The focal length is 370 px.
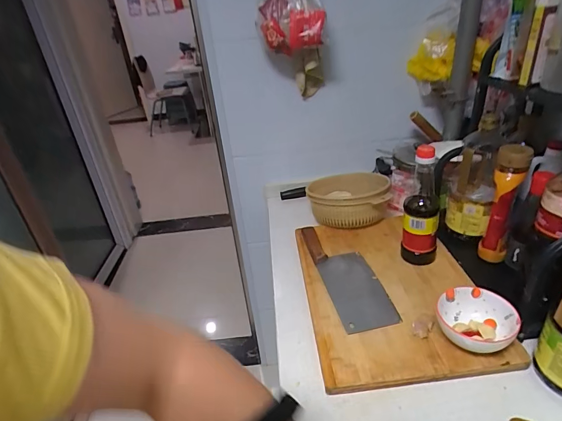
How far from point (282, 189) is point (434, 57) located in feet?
1.695

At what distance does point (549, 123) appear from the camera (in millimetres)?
748

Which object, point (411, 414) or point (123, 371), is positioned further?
point (411, 414)

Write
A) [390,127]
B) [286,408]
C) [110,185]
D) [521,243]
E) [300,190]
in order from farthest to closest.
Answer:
1. [110,185]
2. [390,127]
3. [300,190]
4. [521,243]
5. [286,408]

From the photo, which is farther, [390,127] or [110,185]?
[110,185]

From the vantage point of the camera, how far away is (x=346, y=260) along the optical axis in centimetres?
77.8

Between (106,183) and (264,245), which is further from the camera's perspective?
(106,183)

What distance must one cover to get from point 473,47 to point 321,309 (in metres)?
0.692

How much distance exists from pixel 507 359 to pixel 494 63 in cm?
51.7

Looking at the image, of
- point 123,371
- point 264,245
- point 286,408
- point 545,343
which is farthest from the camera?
point 264,245

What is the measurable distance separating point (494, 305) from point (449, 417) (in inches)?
7.56

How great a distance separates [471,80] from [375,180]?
1.047 ft

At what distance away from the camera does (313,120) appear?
115.3 cm

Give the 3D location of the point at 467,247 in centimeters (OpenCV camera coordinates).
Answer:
(40.0, 7.9, 79.7)

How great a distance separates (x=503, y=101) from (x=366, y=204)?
0.341 metres

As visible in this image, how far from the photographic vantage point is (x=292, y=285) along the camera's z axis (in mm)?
753

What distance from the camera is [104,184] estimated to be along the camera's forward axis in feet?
8.637

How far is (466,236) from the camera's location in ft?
2.599

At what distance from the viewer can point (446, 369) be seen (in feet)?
1.819

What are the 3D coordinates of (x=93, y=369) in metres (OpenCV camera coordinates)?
(-0.114, 0.097, 0.227)

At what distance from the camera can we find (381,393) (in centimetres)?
55.3

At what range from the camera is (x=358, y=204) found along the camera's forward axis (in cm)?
85.8

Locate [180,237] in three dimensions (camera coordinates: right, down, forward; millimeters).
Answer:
(-666, 178, 2455)
